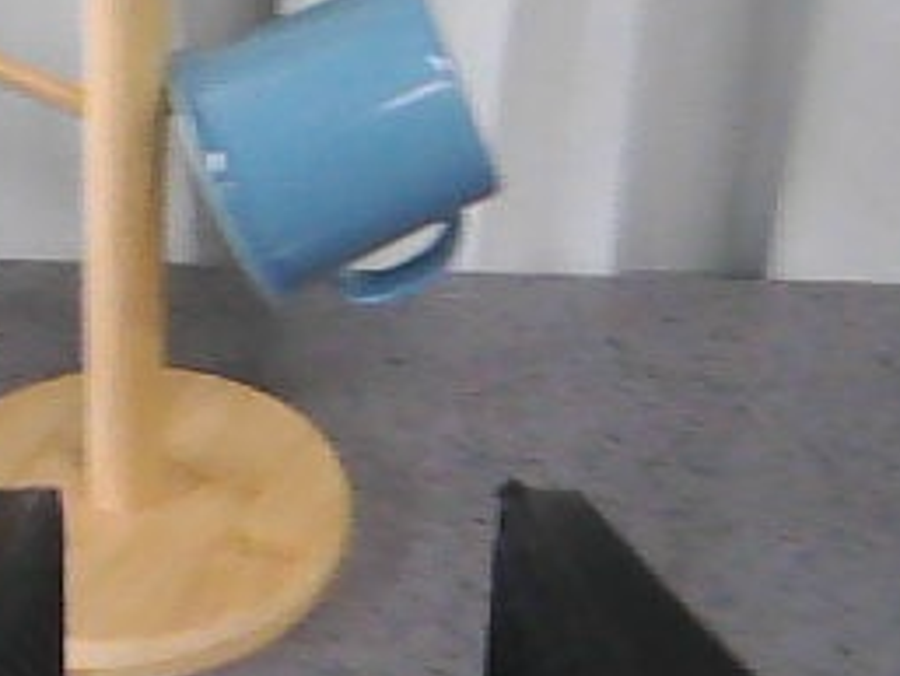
width (the cup at (327, 131)): 0.070 m
